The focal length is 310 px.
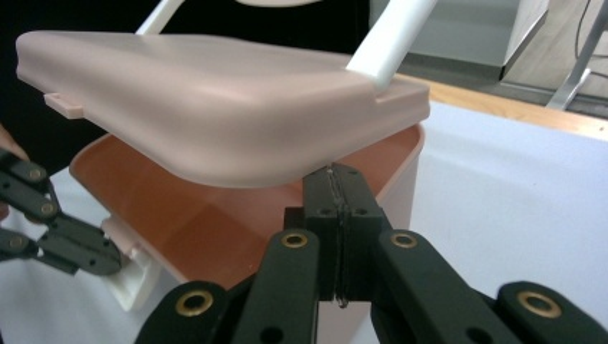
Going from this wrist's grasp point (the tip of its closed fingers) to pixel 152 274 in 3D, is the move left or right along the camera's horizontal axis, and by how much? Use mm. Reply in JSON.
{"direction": "left", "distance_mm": 90}

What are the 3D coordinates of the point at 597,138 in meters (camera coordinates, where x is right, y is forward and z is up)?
(0.333, 0.352, 0.038)

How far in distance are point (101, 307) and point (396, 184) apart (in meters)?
0.29

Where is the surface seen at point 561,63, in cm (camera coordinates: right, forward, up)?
(129.0, 154.7, 54.0)

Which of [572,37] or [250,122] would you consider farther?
[572,37]

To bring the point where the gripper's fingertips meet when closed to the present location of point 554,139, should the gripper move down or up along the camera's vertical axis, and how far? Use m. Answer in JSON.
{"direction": "up", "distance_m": 0.041}

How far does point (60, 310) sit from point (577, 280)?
17.11 inches

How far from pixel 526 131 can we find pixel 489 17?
1.36m

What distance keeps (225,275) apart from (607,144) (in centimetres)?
40.2

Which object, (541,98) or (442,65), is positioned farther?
(442,65)

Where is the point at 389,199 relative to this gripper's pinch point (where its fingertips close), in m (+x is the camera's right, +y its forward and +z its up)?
(0.038, 0.059, -0.009)

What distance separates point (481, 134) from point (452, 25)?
1437 mm

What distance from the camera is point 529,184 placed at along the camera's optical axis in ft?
0.98

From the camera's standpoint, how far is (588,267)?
0.23m

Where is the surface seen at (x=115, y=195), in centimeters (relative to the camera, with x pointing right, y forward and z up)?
(-15.7, 25.9, -2.0)

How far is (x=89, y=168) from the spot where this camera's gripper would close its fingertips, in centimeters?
21.2

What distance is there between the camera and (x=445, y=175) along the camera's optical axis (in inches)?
12.76

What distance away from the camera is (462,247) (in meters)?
0.26

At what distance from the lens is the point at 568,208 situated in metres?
0.27

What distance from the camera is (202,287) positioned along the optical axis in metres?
0.06

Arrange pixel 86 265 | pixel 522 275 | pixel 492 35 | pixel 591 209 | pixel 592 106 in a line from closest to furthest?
pixel 86 265 → pixel 522 275 → pixel 591 209 → pixel 592 106 → pixel 492 35

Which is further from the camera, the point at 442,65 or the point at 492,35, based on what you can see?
the point at 442,65

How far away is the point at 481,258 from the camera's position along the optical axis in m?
0.25

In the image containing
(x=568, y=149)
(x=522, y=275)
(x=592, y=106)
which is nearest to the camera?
(x=522, y=275)

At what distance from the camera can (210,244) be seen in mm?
309

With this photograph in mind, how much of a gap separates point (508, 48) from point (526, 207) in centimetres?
150.2

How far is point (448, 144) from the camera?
358 millimetres
